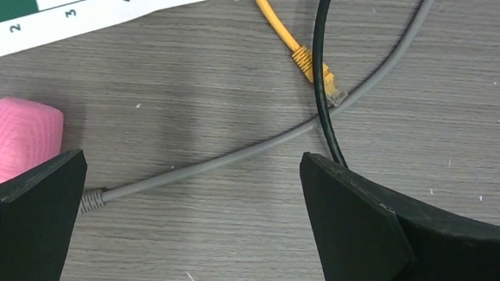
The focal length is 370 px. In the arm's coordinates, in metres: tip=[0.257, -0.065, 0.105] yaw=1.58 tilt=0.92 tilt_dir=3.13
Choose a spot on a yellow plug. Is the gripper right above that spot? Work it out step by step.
Yellow plug: pixel (301, 55)
Spot straight below the gripper: (187, 149)
Error right in the picture ≈ 0.073 m
Error up in the picture ≈ 0.060 m
Picture right, in the arm's axes = (cos(yaw), sin(yaw)) = (cos(1.58), sin(1.58)) = (-0.009, 1.000)
Picture up, in the arm's axes = (-sin(yaw), cos(yaw)) = (-1.000, -0.009)
Move = error right × picture right + error up × picture up = 0.073 × (-0.009, 1.000) + 0.060 × (-1.000, -0.009) = (-0.061, 0.072) m
New position = tip + move = (0.257, -0.065) + (-0.061, 0.072) = (0.196, 0.007) m
Distance to move = √((-0.061)² + 0.072²) = 0.094 m
Lined up (within 0.02 m)? 0.094 ≥ 0.02, so no
